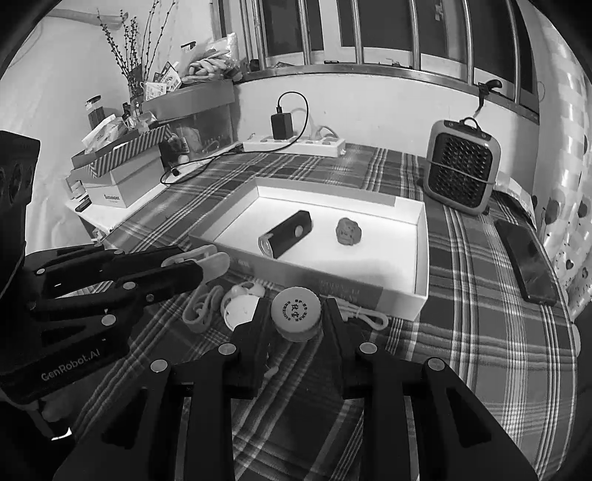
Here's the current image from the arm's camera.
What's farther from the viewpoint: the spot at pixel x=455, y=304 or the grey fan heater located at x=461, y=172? the grey fan heater located at x=461, y=172
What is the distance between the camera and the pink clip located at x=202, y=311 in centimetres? 18.2 cm
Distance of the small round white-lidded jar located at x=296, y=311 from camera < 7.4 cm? no
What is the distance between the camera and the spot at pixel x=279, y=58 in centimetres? 54.3 cm
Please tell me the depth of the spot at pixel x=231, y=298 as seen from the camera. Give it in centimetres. 18.8 cm
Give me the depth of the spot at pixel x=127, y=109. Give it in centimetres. 65.8 cm
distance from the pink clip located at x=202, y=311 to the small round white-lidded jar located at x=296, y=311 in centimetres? 10.8 cm
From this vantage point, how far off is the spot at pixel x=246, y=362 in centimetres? 7.5 cm
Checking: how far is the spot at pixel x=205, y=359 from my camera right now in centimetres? 7.1 cm
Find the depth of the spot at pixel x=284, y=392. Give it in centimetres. 14.3 cm
